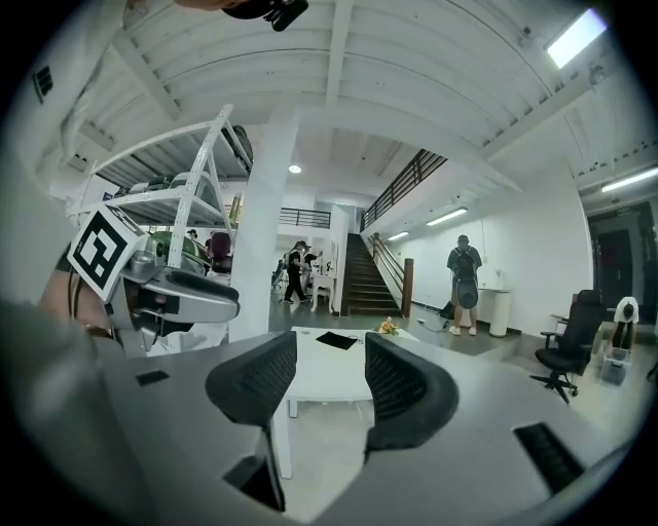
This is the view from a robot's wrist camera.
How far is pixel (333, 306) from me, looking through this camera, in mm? 3107 mm
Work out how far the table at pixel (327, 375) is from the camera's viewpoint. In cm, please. 50.7 cm
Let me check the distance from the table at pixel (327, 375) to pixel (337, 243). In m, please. 2.938 m
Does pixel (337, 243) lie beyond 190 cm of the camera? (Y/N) Y
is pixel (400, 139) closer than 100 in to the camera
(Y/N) Y
